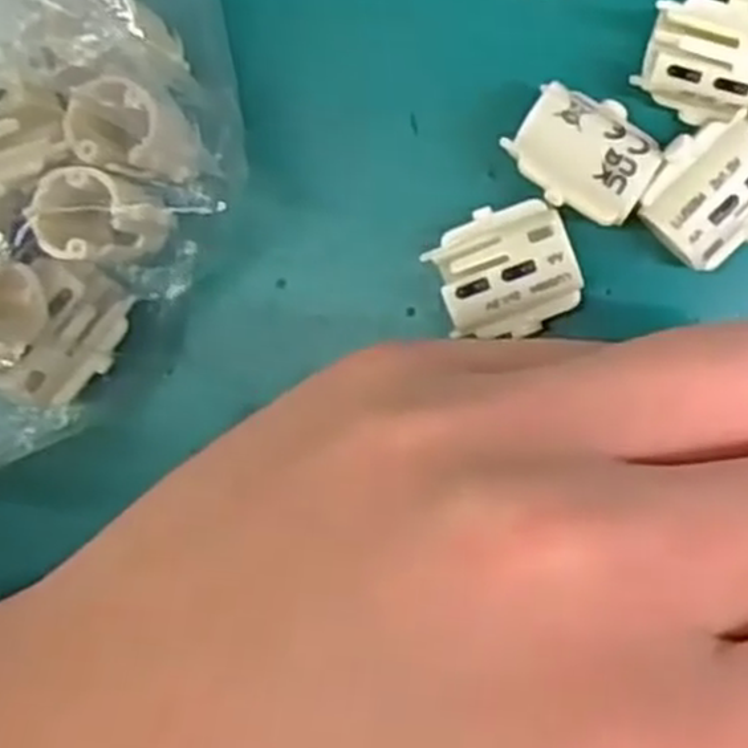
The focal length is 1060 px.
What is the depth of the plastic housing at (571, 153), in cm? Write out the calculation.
Opposite edges: (527, 112), (640, 201)
Real size ≈ 2.3 cm
Size in the image = √((640 - 527)² + (201 - 112)²) = 144 px
Distance = focal length · real size / size in the image = 1060 · 2.3 / 144 = 16.9 cm
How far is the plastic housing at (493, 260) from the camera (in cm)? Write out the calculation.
Opposite edges: (440, 298), (573, 247)
Real size ≈ 2.3 cm
Size in the image = √((573 - 440)² + (298 - 247)²) = 142 px
Distance = focal length · real size / size in the image = 1060 · 2.3 / 142 = 17.2 cm
